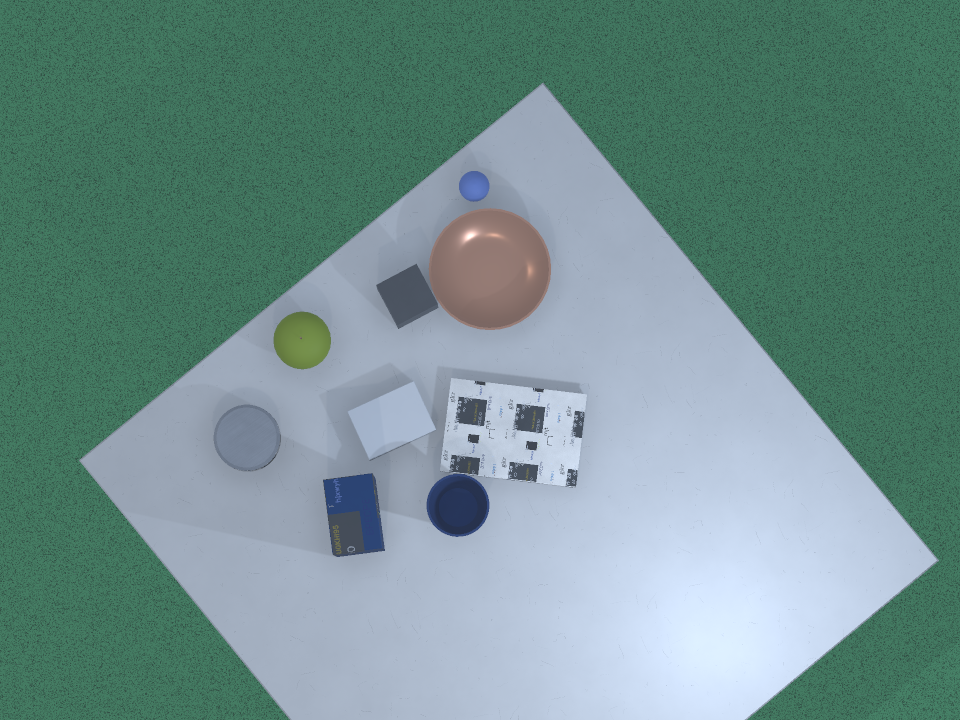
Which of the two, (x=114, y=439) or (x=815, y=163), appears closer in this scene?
(x=114, y=439)

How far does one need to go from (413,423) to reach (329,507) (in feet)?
0.66

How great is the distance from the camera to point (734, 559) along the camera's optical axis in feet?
15.38

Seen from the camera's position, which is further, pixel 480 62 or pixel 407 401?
pixel 480 62

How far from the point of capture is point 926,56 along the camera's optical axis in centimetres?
535.6

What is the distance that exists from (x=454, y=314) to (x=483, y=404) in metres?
0.12

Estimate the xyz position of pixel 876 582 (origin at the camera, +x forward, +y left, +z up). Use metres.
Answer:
(4.686, -0.510, -0.286)

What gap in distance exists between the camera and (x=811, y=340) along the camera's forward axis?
532.4 cm

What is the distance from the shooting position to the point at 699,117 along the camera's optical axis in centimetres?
534.8

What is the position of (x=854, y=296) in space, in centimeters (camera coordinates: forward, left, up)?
(532.9, -54.8, 9.3)

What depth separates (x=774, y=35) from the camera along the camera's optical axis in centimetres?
535.7

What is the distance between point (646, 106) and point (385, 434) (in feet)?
2.96

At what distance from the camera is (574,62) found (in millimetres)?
5354

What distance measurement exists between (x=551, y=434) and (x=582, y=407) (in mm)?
53

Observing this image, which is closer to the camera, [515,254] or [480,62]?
[515,254]

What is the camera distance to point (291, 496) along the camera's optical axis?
469.2 cm

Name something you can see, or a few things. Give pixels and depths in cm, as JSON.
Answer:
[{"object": "can", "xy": [247, 438], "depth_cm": 466.2}, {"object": "book", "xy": [513, 433], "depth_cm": 468.2}]

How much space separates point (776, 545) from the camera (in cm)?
468.9
